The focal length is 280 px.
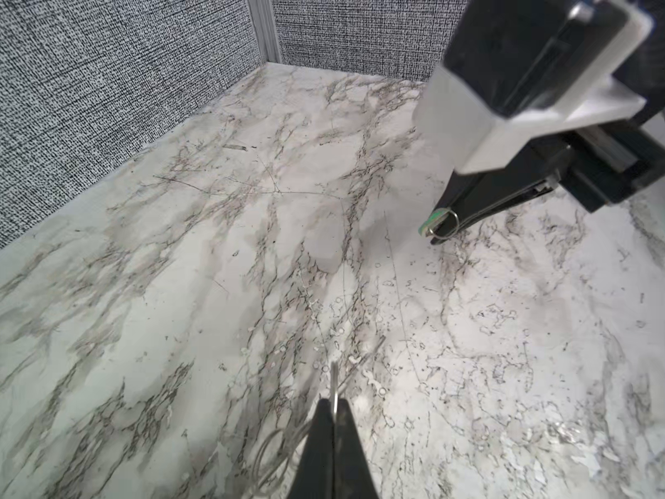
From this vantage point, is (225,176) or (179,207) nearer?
(179,207)

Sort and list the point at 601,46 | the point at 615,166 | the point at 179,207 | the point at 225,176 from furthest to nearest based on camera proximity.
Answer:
the point at 225,176 → the point at 179,207 → the point at 615,166 → the point at 601,46

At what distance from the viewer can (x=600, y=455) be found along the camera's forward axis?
0.179m

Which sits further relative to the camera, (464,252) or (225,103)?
(225,103)

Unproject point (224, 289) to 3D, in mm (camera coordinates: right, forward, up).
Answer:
(-108, 278, -38)

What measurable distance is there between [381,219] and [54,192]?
46.6cm

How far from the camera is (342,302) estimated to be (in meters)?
0.259

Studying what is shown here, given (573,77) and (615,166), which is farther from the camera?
(615,166)

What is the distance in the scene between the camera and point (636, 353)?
215 mm

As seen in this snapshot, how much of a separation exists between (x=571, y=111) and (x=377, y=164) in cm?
29.8

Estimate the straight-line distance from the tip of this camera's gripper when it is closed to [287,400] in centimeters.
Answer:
13.6

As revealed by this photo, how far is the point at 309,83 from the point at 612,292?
0.540 meters

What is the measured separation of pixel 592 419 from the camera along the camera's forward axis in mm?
191

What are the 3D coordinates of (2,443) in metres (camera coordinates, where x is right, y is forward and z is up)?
(-0.254, 0.208, -0.139)

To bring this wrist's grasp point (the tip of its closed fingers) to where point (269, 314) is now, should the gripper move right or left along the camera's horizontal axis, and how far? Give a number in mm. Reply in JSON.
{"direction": "left", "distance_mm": 57}

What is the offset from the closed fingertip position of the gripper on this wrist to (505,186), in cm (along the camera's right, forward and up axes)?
(9.3, 5.7, 8.4)

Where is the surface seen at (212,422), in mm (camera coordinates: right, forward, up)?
(-91, 207, -122)

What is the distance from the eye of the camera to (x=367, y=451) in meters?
0.189

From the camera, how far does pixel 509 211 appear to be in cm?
31.2

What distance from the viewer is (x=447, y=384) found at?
0.211m

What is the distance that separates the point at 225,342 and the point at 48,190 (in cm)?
37.7

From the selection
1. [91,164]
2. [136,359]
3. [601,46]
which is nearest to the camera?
[601,46]

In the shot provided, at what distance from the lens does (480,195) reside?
0.162 m

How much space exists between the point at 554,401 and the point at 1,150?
633 millimetres

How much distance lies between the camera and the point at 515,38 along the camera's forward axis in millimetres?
72

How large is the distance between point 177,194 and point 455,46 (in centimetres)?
38.1

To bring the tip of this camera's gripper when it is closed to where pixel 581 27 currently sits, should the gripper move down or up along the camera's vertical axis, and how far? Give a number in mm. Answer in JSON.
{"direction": "up", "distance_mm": 101}
